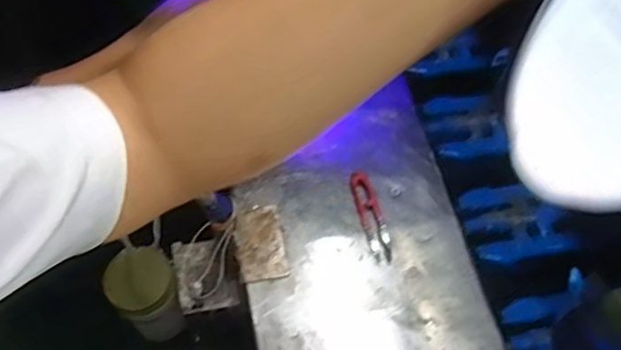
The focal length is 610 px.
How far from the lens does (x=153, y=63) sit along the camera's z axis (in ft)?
1.047

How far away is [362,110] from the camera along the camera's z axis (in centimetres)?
73.4

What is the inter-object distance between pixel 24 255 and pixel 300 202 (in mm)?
423

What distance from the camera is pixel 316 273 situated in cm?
62.4

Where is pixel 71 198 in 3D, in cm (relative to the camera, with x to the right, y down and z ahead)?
(-10.9, 1.1, 27.5)

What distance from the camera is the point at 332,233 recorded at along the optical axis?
2.138ft

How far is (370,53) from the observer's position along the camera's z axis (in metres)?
0.300

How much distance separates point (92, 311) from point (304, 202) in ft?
2.209

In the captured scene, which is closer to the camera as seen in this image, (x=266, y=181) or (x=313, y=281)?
(x=313, y=281)

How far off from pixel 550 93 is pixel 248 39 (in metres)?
0.146

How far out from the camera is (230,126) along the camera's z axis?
316 mm

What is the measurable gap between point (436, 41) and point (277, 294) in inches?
14.82

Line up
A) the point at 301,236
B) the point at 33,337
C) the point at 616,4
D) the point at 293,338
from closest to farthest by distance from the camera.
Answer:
1. the point at 616,4
2. the point at 293,338
3. the point at 301,236
4. the point at 33,337

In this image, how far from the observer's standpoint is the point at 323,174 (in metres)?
0.687

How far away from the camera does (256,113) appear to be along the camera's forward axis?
1.032ft

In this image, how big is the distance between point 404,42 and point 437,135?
487 millimetres

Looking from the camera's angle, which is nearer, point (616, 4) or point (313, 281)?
point (616, 4)

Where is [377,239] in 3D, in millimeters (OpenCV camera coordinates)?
(70, 68, 650)

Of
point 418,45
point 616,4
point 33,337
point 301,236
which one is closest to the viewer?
point 616,4

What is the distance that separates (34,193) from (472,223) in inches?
21.08

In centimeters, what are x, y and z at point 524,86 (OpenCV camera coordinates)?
(8.3, -3.4, 24.3)

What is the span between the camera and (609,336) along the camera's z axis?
570mm

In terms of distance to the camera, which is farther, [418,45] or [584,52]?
[418,45]
